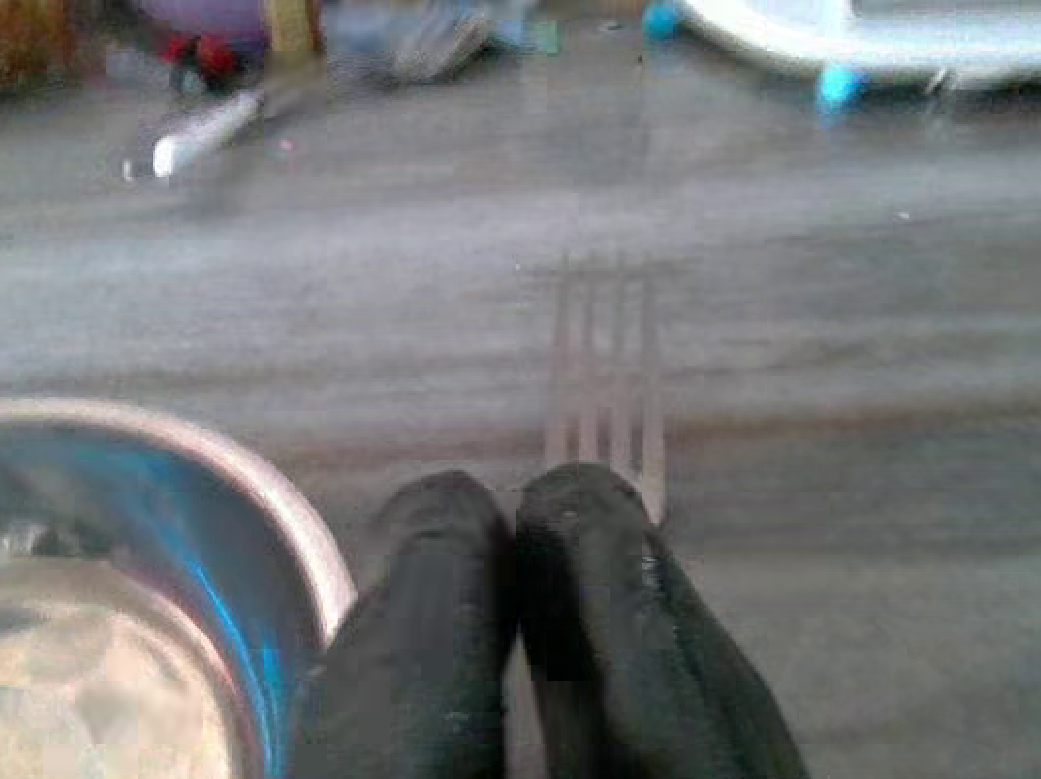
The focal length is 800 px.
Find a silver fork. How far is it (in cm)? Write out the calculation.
Pixel: (607, 372)
Edge pixels: (551, 389), (660, 389)
Apparent span = 660 - 551 = 109 px
Actual span: about 2.4 cm
Distance = focal length * actual span / apparent span = 800 * 2.4 / 109 = 17.6 cm
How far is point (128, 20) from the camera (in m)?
0.42
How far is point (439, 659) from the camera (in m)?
0.06
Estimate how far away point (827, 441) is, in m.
0.16
